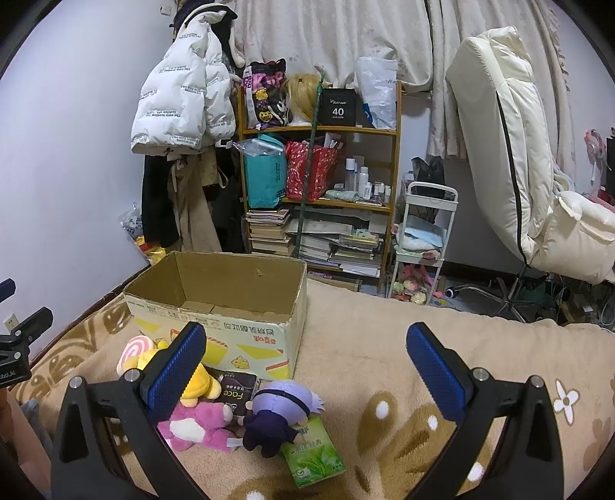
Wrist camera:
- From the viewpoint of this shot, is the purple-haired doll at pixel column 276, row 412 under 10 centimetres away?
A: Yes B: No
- B
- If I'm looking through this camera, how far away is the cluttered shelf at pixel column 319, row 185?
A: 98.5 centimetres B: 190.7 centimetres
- A
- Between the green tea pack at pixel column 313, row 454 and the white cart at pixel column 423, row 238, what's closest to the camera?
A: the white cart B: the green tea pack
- B
